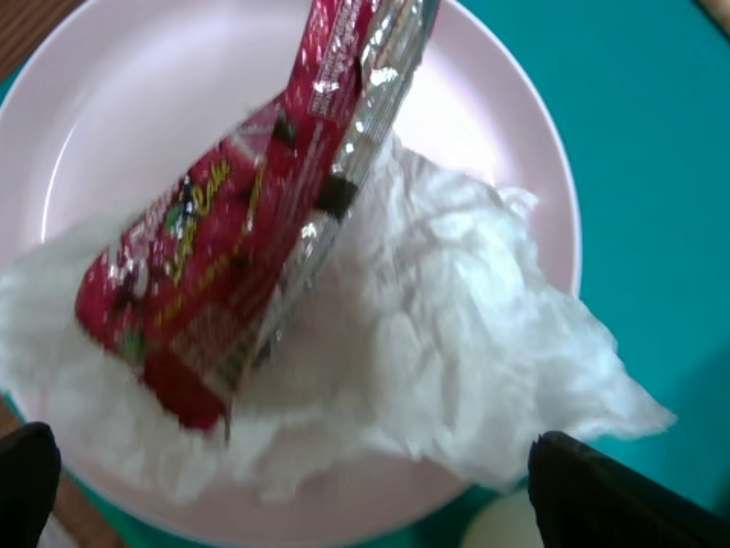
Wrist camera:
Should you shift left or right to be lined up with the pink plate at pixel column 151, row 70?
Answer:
left
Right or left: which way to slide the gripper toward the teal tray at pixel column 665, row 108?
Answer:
right
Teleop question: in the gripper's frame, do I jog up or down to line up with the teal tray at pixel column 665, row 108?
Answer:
up
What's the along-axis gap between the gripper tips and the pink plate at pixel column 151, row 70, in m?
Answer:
0.098
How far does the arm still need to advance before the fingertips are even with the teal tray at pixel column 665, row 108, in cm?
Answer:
9.6
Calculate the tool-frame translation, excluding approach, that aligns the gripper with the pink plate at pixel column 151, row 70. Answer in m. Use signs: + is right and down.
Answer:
(-0.045, -0.062)
